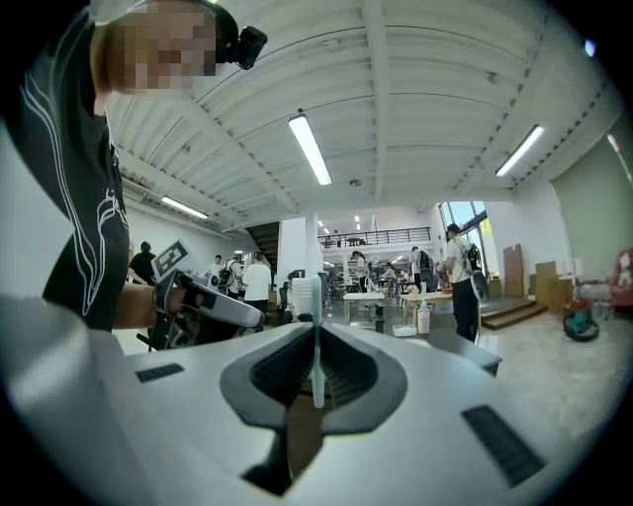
the spot at pixel (396, 335) depth estimate:
0.6 m
camera depth of the spot at pixel (305, 233):
3.3 m
farther object (the spot at pixel (199, 222) | the spot at pixel (441, 148)):
the spot at pixel (199, 222)
depth at the spot at pixel (402, 204):
2.6 m
range to the spot at pixel (382, 166):
1.9 m
Euclidean the spot at pixel (305, 233)–the spot at pixel (402, 204):
2.1 m
range to the spot at pixel (265, 298):
2.4 m
